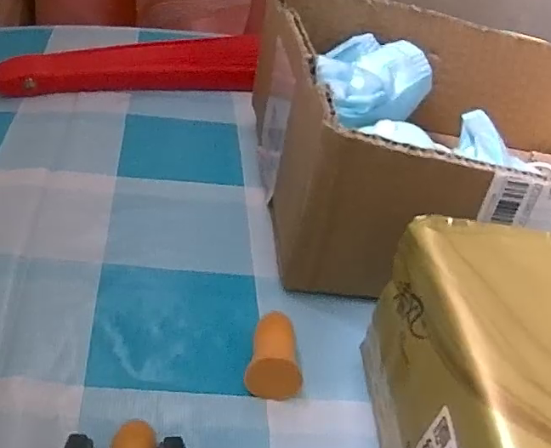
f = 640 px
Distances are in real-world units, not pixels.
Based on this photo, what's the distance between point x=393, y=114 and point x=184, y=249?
11.0 centimetres.

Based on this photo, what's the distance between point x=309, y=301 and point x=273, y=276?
1.7 centimetres.

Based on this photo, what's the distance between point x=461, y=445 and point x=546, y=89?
25.4 centimetres.

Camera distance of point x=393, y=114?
27.3 centimetres.

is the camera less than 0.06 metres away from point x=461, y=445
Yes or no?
No.

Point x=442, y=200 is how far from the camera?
20.0 centimetres.

